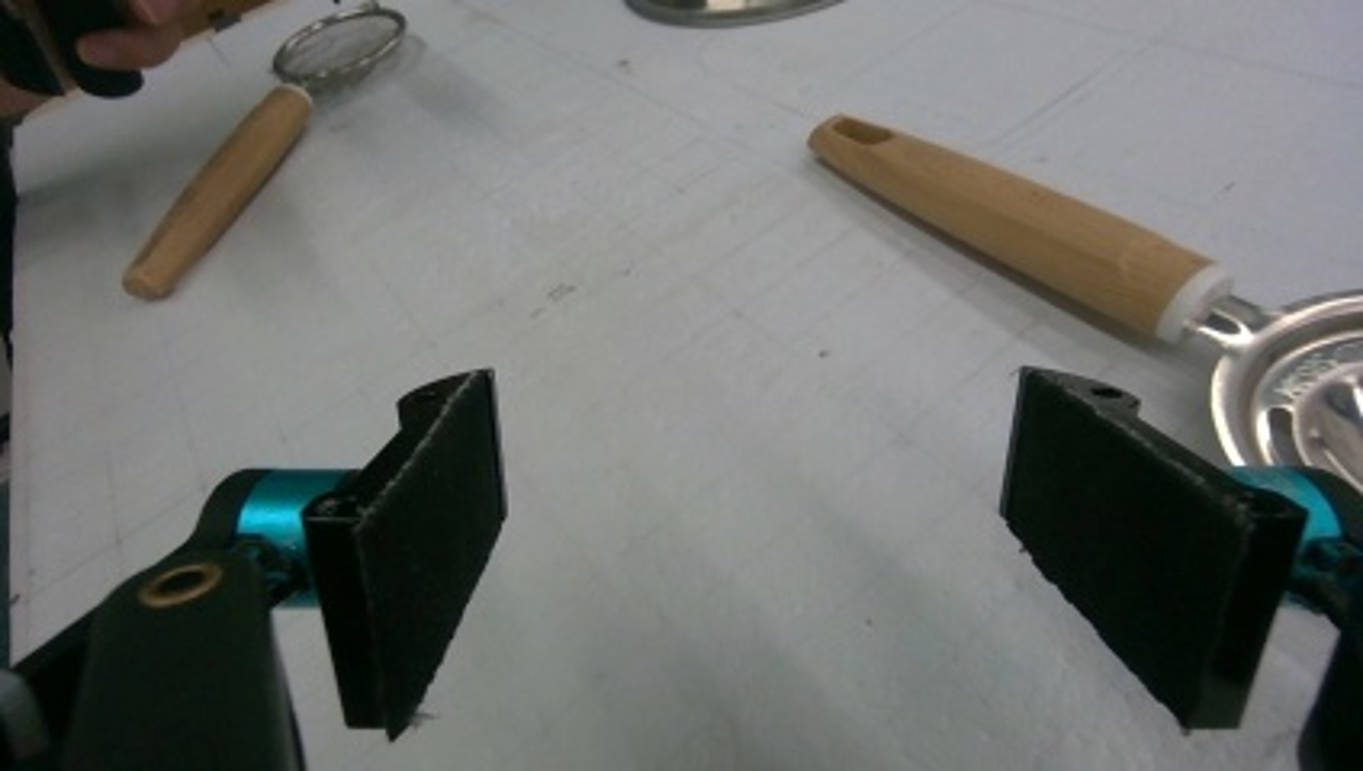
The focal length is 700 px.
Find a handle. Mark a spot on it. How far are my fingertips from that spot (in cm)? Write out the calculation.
Where the fingertips would meet: at (737, 437), depth ≈ 11.2 cm
Handle: at (1014, 220), depth ≈ 17.1 cm
Forward = object depth − fingertip depth = 17.1 − 11.2 = 5.9 cm
Right of the fingertips ≈ 7.3 cm
Down from the fingertips ≈ -4.9 cm
Total distance = √(forward² + right² + down²) = √(5.9² + 7.3² + (-4.9)²) = 10.6 cm
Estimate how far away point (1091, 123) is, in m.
0.214
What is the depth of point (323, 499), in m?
0.067
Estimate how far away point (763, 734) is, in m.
0.124
